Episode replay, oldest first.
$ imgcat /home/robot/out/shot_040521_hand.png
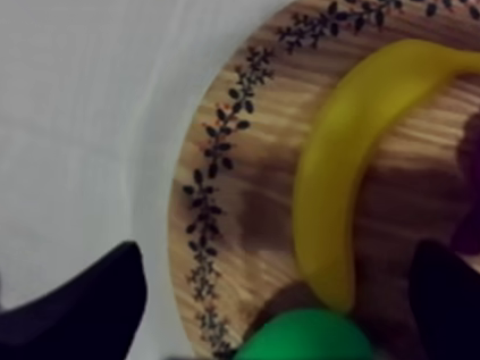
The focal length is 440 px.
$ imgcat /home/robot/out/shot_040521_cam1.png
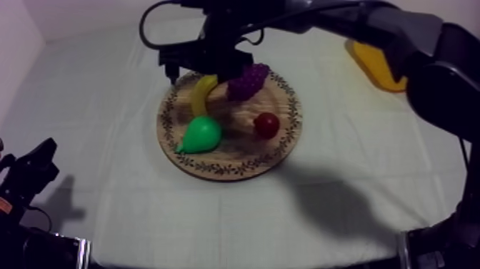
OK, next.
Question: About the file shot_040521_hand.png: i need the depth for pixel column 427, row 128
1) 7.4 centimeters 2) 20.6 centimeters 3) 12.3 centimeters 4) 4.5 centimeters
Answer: 2) 20.6 centimeters

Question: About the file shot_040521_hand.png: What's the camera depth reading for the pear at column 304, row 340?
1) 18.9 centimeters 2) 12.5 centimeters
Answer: 1) 18.9 centimeters

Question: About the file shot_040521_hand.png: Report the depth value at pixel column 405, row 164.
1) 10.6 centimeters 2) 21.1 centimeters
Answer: 2) 21.1 centimeters

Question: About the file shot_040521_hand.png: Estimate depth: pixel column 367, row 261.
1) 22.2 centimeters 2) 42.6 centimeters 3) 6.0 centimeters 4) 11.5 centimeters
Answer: 1) 22.2 centimeters

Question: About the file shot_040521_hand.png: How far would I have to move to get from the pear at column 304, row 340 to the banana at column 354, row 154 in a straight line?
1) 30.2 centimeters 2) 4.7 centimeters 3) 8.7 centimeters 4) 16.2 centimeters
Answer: 3) 8.7 centimeters

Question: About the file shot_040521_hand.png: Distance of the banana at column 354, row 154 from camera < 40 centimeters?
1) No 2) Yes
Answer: 2) Yes

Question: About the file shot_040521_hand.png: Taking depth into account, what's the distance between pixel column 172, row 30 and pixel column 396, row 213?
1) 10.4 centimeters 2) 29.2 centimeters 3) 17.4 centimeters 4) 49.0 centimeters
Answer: 3) 17.4 centimeters

